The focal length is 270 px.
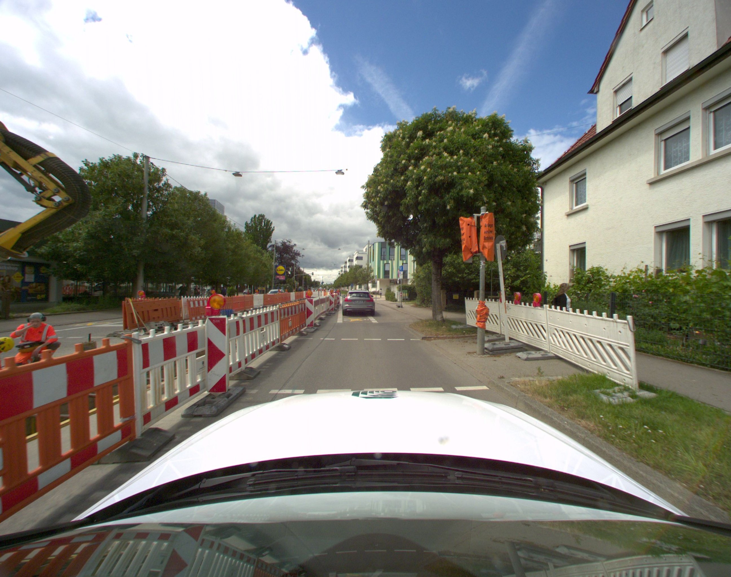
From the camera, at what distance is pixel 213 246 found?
94.1ft

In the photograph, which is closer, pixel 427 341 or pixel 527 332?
pixel 527 332

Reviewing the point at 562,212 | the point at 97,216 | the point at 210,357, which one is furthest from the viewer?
the point at 97,216

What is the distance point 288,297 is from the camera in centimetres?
2994

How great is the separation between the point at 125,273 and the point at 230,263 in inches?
574

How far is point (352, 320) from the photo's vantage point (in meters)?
13.3

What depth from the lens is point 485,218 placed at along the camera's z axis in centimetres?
690

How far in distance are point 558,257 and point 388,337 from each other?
10217 millimetres

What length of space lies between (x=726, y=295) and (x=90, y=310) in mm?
24619

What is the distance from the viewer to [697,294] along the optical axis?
521cm

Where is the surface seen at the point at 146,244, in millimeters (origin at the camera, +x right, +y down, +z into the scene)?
(-15171, -2818, 18538)

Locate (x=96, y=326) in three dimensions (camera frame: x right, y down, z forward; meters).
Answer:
(-11.57, 1.64, 11.55)

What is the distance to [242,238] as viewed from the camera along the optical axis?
32.9m

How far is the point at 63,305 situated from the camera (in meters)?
16.5

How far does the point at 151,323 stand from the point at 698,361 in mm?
14766

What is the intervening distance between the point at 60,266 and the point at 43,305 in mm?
3458

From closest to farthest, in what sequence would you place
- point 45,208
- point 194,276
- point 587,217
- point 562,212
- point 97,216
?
point 45,208, point 587,217, point 562,212, point 97,216, point 194,276

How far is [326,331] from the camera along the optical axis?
9794 mm

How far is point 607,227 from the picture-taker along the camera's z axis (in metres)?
10.6

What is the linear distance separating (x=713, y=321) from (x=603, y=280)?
6.02 m

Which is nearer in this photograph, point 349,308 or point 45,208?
point 45,208

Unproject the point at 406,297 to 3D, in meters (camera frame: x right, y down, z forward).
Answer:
(4.07, 1.18, 31.20)
